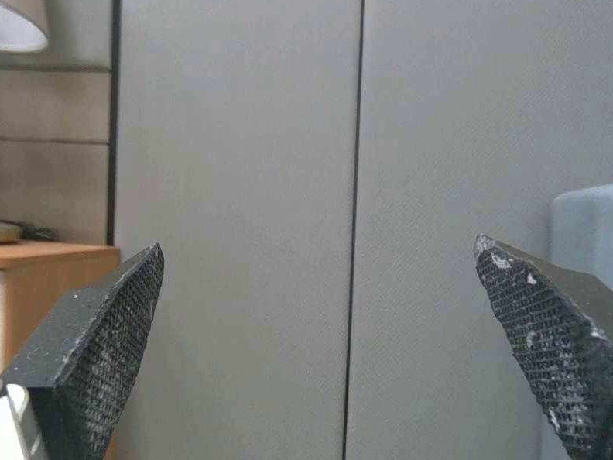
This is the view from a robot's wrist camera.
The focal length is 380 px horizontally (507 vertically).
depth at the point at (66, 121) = 80 cm
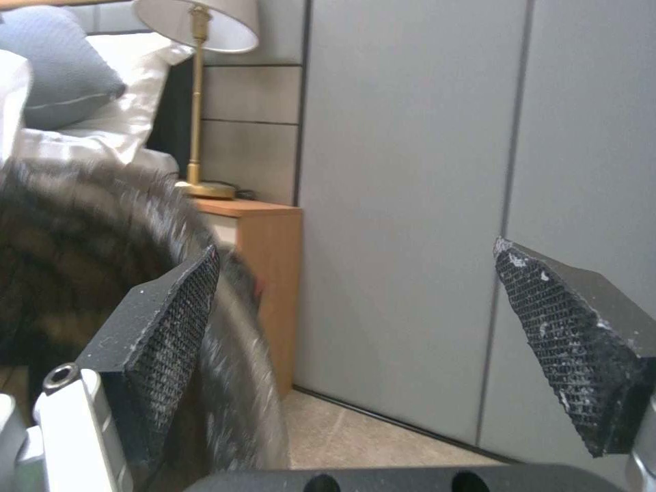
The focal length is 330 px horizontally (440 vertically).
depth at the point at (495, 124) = 73 cm
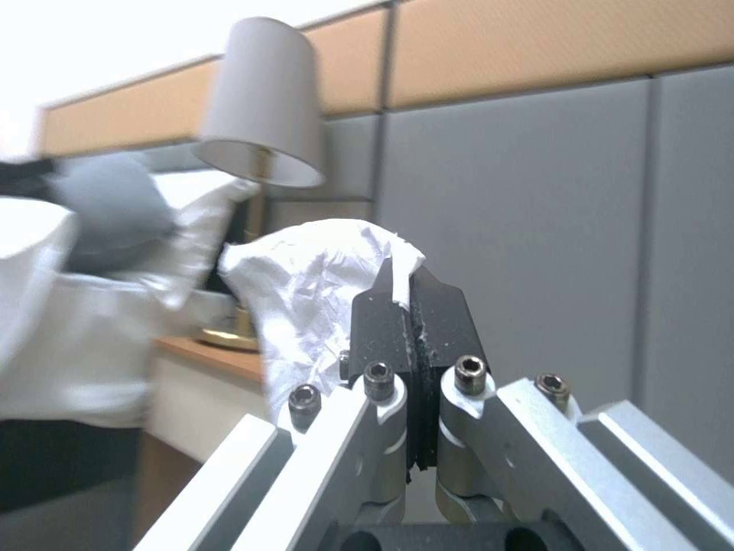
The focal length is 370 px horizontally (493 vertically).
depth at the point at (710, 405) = 53 cm
